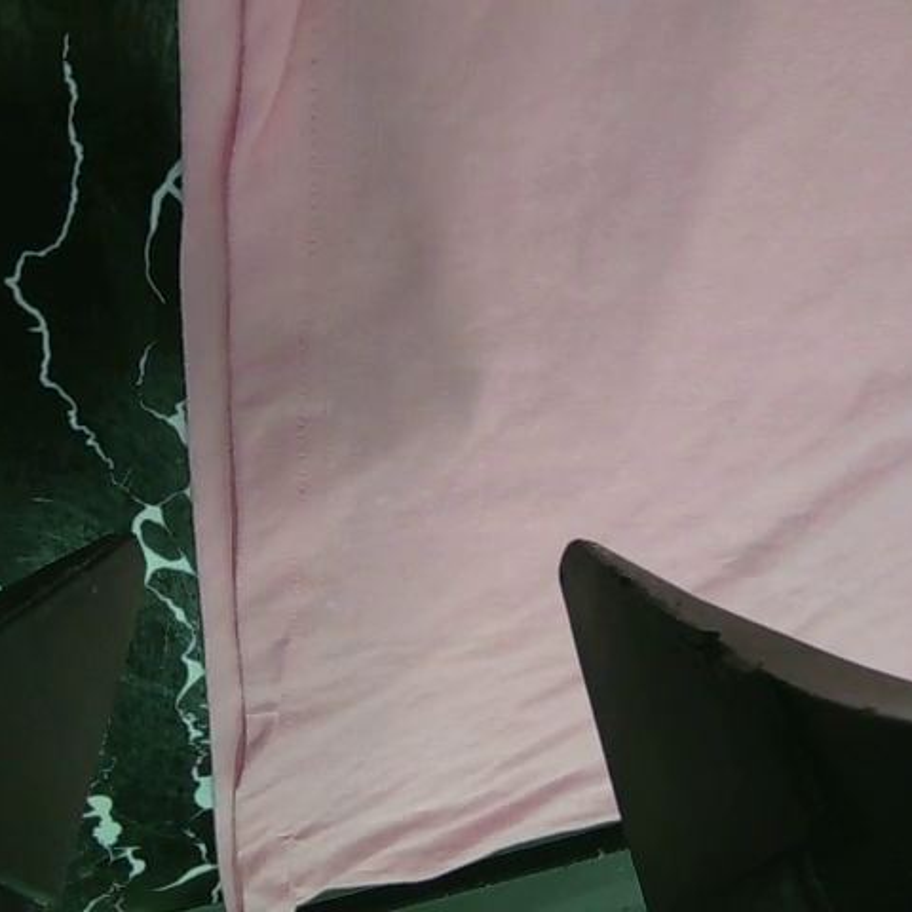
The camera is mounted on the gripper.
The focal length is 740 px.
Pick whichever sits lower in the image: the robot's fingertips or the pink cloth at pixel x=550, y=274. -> the robot's fingertips
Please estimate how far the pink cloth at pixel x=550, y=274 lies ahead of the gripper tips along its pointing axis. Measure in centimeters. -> 5.7
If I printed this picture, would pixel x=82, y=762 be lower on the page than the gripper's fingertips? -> yes
